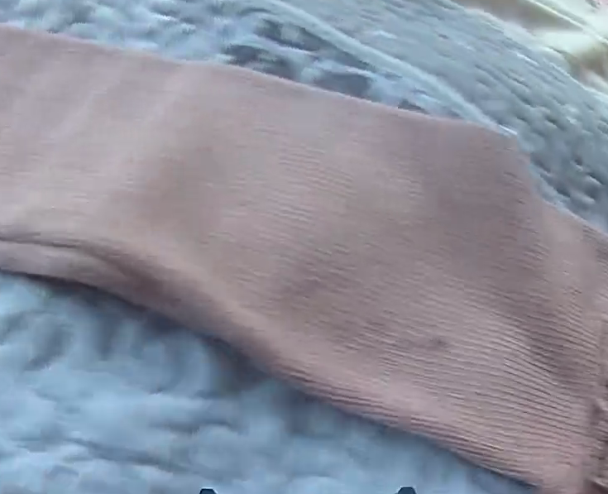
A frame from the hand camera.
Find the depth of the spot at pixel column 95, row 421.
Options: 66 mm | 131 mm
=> 131 mm
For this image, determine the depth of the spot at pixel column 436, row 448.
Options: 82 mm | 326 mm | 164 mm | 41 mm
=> 164 mm
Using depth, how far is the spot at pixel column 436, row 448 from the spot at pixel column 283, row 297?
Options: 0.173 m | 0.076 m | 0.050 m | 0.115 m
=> 0.076 m
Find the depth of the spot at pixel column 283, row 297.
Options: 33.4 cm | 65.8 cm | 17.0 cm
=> 17.0 cm
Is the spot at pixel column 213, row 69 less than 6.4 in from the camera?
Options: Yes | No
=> No
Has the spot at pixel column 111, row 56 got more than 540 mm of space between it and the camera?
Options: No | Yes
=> No
